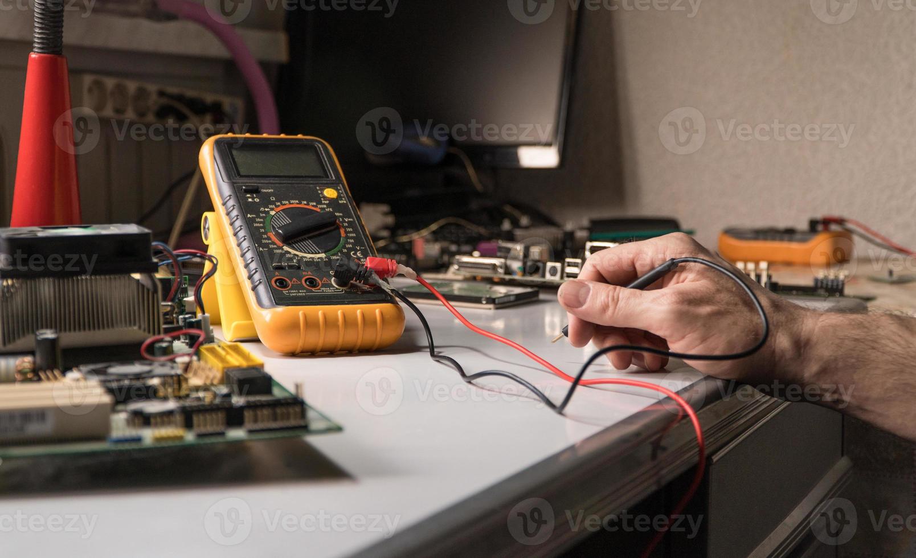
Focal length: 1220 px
gripper aperture needed for the yellow connector block at pixel (228, 357)?
a) 22 mm b) 39 mm
-> a) 22 mm
What is the maximum extent of the multimeter rotary dial at pixel (306, 230)?
a) 97 mm b) 64 mm
-> b) 64 mm
What's the spatial distance between the multimeter rotary dial at pixel (306, 230) and the yellow connector block at pixel (228, 357)?
a) 208 mm b) 428 mm
-> a) 208 mm
Okay, the yellow connector block at pixel (228, 357) versus the yellow digital multimeter at pixel (287, 248): which one's closer to the camera?
a) the yellow connector block b) the yellow digital multimeter
-> a) the yellow connector block
